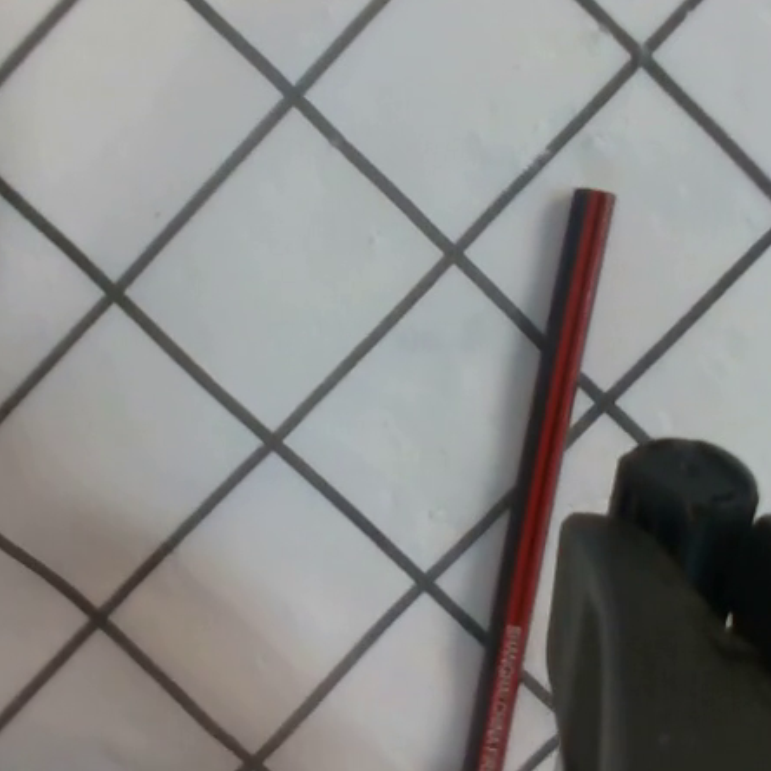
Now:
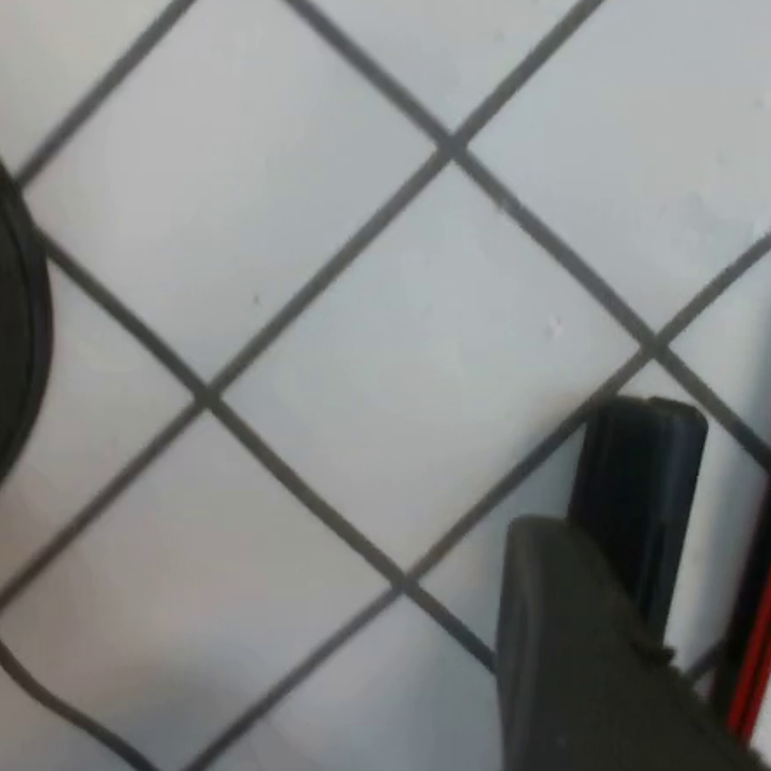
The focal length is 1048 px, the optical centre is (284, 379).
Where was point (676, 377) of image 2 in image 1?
[471, 278]
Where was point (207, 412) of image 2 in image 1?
[115, 305]
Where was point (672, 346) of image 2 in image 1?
[467, 253]
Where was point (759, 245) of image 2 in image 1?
[525, 175]
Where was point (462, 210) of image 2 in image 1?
[307, 147]
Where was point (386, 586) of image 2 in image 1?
[259, 443]
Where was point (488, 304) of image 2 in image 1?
[328, 219]
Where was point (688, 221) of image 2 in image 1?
[474, 155]
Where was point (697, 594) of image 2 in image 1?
[491, 444]
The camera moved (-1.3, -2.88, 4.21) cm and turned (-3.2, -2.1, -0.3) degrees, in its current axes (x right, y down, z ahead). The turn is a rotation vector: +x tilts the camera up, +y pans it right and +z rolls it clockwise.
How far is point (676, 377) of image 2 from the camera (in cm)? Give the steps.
Match in image 1: (471, 278)
Lens distortion: small
Corrected for the turn = (471, 278) rotated by (3.2, 2.1, 0.3) degrees = (513, 219)
Parallax in x = 513 − 676 = -163 px
Pixels from centre = 513 − 284 = 229 px
Depth = (focal length × move right − pixels from centre × move ahead) / parallax = (1048 × (-1.3) − 229 × 4.21) / (-163) = (-1362.4 − 964.09) / (-163) = -2326.49 / (-163) = 14.3 cm
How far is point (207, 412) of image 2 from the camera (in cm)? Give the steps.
Match in image 1: (115, 305)
Lens distortion: small
Corrected for the turn = (115, 305) rotated by (3.2, 2.1, 0.3) degrees = (154, 246)
Parallax in y = 246 − 412 = -166 px
Pixels from centre = 246 − 379 = -133 px
Depth = (focal length × move down − pixels from centre × move ahead) / parallax = (1048 × (-2.88) − (-133) × 4.21) / (-166) = (-3018.24 − (-559.93)) / (-166) = -2458.31 / (-166) = 14.8 cm
